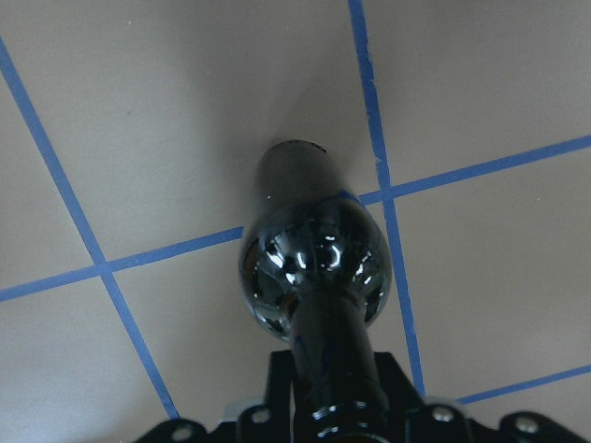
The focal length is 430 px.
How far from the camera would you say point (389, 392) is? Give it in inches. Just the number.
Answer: 5.1
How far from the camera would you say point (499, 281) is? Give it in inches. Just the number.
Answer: 15.5
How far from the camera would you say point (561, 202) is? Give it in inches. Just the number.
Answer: 14.5
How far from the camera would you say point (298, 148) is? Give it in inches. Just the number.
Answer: 12.3
